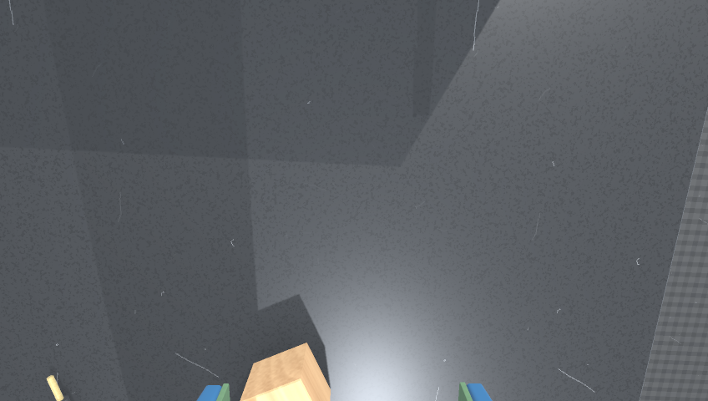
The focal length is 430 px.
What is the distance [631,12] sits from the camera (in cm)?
23.4

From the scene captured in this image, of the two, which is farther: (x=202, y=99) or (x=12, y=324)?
(x=12, y=324)

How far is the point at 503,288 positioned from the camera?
0.271 metres

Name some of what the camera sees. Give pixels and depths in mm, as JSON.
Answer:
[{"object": "cube", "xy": [287, 378], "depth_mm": 247}]

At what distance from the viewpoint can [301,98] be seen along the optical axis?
0.243m

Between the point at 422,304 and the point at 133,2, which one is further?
the point at 422,304

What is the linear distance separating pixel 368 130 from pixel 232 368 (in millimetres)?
178

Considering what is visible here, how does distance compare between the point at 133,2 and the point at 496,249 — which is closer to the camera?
the point at 133,2

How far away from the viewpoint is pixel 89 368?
28.1cm

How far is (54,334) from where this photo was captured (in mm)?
275

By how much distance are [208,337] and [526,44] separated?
0.260 metres

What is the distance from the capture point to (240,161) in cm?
25.1

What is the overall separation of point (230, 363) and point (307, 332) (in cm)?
5.5

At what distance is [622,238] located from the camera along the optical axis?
264 mm

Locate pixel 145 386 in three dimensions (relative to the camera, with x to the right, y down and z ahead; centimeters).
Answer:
(-13.8, 12.3, 28.4)

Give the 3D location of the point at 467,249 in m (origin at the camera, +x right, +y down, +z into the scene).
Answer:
(0.070, 0.030, 0.265)

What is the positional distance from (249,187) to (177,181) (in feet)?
0.138

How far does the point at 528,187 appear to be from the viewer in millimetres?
256
